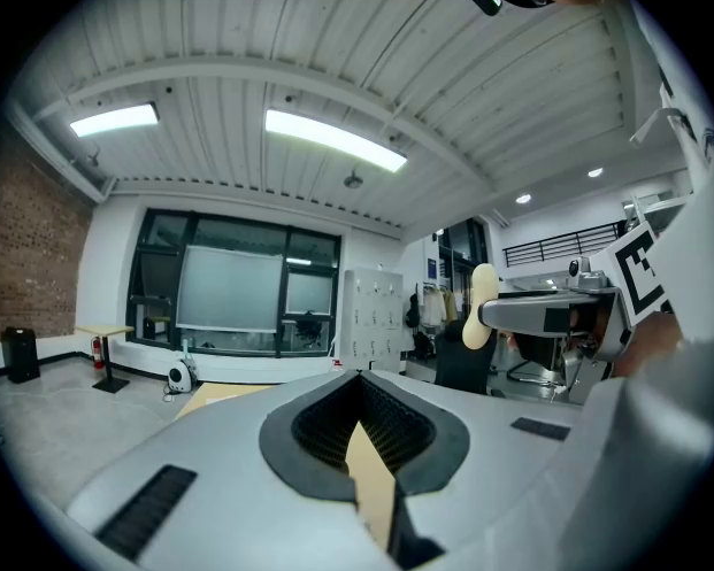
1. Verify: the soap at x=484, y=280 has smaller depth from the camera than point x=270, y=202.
Yes.
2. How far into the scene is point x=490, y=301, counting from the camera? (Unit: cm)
13.0 cm.
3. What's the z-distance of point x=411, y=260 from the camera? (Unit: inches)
136.5 in.
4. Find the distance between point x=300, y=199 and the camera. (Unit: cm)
249.9 cm.
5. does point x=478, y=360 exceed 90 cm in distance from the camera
Yes.
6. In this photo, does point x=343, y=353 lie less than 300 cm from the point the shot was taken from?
Yes.
